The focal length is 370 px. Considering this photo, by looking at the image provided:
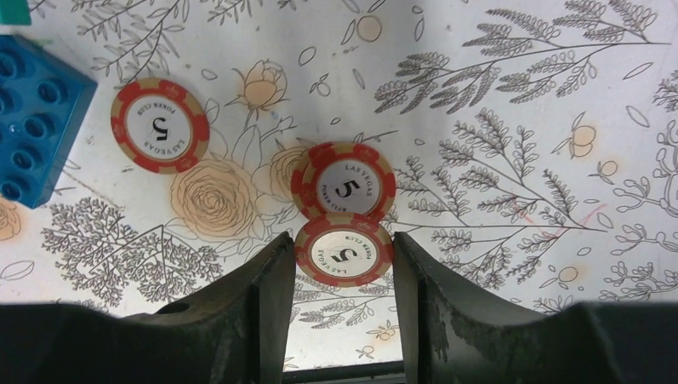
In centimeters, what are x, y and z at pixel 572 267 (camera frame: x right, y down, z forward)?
(11.4, 3.7, 17.5)

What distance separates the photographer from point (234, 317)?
70mm

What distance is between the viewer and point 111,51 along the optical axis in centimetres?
14.4

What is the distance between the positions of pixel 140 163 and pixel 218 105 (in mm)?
43

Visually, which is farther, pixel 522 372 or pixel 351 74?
pixel 351 74

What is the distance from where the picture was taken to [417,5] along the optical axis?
0.14 m

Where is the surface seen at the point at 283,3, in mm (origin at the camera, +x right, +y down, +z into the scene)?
(-20, -69, 136)

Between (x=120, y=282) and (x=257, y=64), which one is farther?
(x=120, y=282)

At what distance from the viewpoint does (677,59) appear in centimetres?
13.8

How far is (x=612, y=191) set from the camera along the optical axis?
6.27 inches

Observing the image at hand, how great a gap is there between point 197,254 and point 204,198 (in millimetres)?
30

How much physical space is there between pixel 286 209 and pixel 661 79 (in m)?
0.16

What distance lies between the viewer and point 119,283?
18.5 centimetres

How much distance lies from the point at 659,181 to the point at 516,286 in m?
0.08

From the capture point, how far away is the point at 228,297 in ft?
0.27

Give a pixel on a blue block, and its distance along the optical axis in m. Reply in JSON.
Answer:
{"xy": [25, 115], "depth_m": 0.144}

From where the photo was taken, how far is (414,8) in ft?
0.44

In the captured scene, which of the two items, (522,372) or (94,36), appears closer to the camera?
(522,372)
